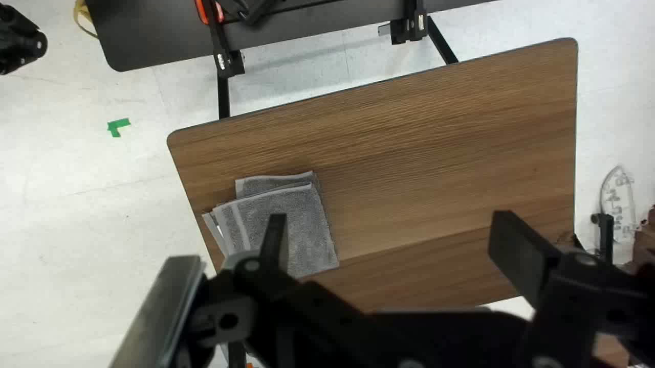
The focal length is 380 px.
The distance between the lens and the point at (266,116) is 21.8 inches.
Between the point at (548,46) and the point at (205,45), the one more in the foreground is the point at (548,46).
Between the point at (551,138) and the point at (606,290), the nearer to the camera turns out to be the point at (606,290).
Checking the point at (598,311) against the point at (486,46), the one with less depth is the point at (598,311).
The segment joining the point at (486,46) and the point at (548,46) has a length of 28.0 inches.
